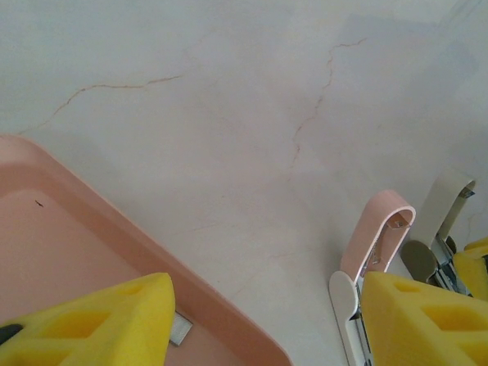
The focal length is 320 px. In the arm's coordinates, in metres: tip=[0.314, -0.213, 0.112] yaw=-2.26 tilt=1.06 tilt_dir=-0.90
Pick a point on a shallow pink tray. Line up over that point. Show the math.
Shallow pink tray: pixel (49, 251)
Going straight down, the gripper lands at: (219, 319)
Error right in the image ≈ -0.083 m
Error up in the image ≈ 0.031 m
Image right, in the arm's axes = (cos(yaw), sin(yaw)) = (cos(-2.26), sin(-2.26)) = (-0.636, -0.772)
Image up, in the arm's axes = (-sin(yaw), cos(yaw)) = (0.772, -0.636)
Move = error right * image right + error up * image up = -0.083 * (-0.636, -0.772) + 0.031 * (0.772, -0.636) = (0.077, 0.044) m
Goal = tip + move = (0.314, -0.213) + (0.077, 0.044) = (0.391, -0.169) m
Length of the move = sqrt(0.077^2 + 0.044^2) = 0.089 m
Lined up already (within 0.02 m)? 0.089 >= 0.02, so no
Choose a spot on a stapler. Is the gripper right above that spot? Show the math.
Stapler: pixel (378, 241)
Going straight down, the gripper lands at: (219, 319)
Error right in the image ≈ 0.087 m
Error up in the image ≈ 0.043 m
Image right, in the arm's axes = (cos(yaw), sin(yaw)) = (cos(-2.26), sin(-2.26)) = (-0.636, -0.772)
Image up, in the arm's axes = (-sin(yaw), cos(yaw)) = (0.772, -0.636)
Move = error right * image right + error up * image up = 0.087 * (-0.636, -0.772) + 0.043 * (0.772, -0.636) = (-0.022, -0.095) m
Goal = tip + move = (0.314, -0.213) + (-0.022, -0.095) = (0.292, -0.308) m
Length of the move = sqrt((-0.022)^2 + (-0.095)^2) = 0.098 m
Lined up (within 0.02 m)? 0.098 >= 0.02, so no
